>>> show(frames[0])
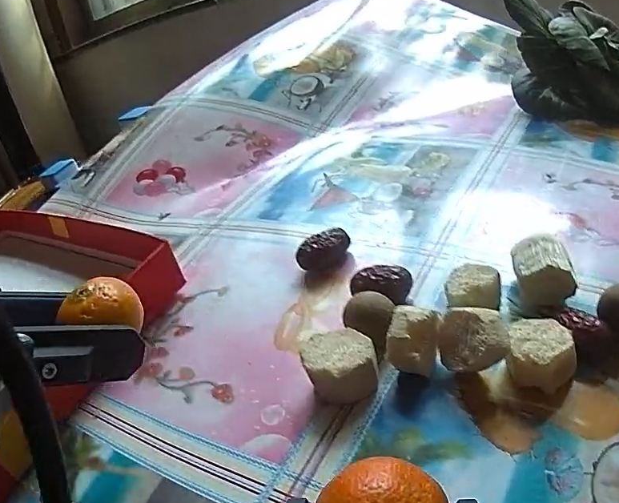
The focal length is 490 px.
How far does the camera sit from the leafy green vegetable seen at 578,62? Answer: 36.2 centimetres
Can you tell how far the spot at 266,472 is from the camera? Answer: 16.5 centimetres
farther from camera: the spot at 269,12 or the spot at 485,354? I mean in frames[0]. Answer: The spot at 269,12
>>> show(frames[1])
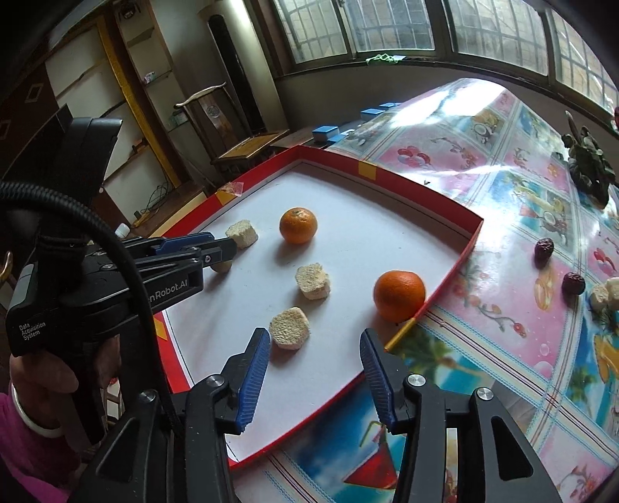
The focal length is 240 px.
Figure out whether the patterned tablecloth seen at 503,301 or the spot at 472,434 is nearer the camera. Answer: The spot at 472,434
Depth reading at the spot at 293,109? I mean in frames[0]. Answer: 43.4 centimetres
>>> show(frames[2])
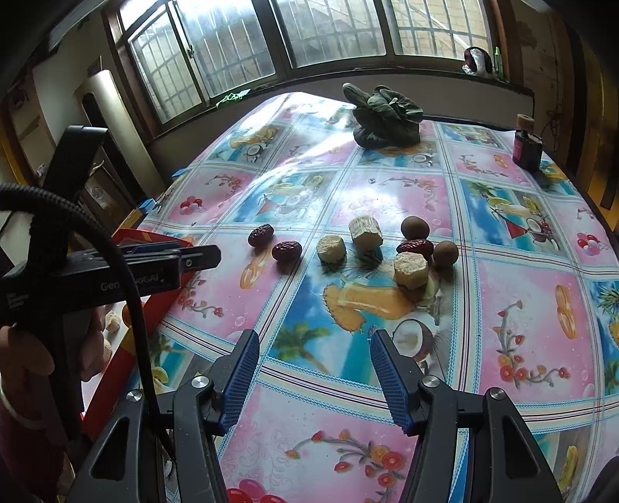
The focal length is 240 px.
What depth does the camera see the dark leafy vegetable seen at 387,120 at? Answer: 32.7 centimetres
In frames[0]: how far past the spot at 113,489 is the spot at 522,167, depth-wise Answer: 13.7 centimetres
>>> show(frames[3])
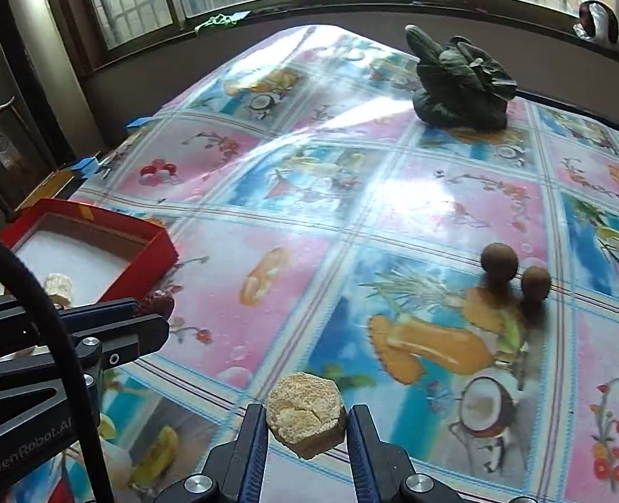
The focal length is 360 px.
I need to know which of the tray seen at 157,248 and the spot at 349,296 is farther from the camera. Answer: The tray seen at 157,248
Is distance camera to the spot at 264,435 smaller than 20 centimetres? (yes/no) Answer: Yes
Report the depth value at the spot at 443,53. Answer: 38.2 centimetres
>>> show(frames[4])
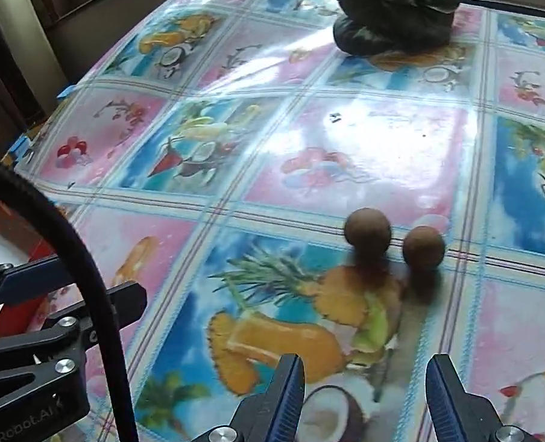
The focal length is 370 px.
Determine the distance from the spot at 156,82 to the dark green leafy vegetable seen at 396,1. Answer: 26.7 centimetres
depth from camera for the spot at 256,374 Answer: 16.2 centimetres
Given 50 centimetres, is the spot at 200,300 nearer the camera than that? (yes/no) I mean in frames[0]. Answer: Yes
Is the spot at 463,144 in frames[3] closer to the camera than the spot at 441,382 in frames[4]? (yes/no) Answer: No
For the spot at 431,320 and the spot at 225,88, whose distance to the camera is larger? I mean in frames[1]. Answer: The spot at 225,88
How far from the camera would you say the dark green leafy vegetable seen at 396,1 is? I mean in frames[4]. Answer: 31.2 centimetres
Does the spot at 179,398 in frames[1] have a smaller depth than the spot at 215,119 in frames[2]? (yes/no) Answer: Yes
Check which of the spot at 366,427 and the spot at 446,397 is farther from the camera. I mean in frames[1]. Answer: The spot at 366,427
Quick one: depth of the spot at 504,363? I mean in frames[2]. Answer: 11.6 centimetres
